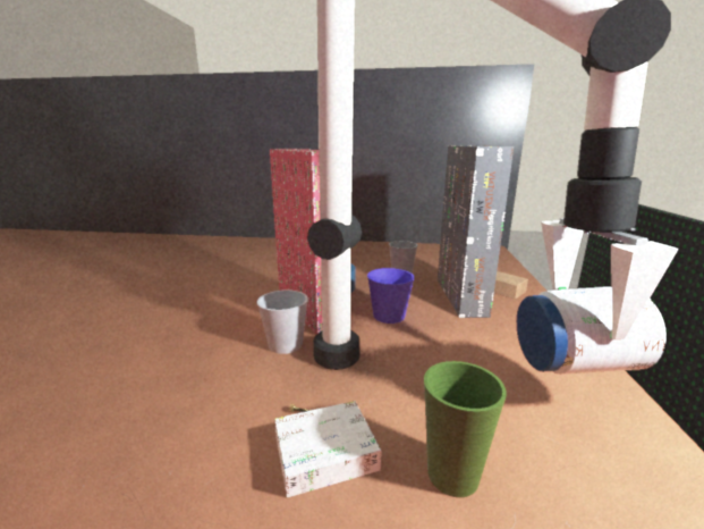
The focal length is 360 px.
### What depth would a depth sensor at the camera report for the cup at (283,321)?
a) 26 centimeters
b) 53 centimeters
c) 13 centimeters
b

### the depth at the jar at (585,333)?
a) 109 centimeters
b) 20 centimeters
c) 35 centimeters
d) 62 centimeters
c

### For my depth test, please say which of the point at (625,95) and the point at (310,206) is the farther object.
a) the point at (310,206)
b) the point at (625,95)
a

